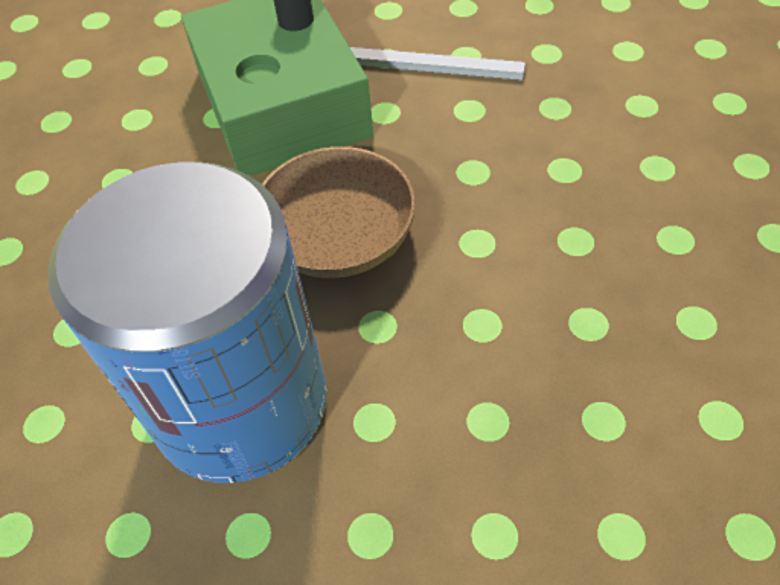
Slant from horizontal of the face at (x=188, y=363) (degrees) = 90
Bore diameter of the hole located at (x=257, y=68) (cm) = 2.3
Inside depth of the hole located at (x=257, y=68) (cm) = 0.6
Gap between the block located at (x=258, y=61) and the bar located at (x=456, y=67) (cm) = 0.4
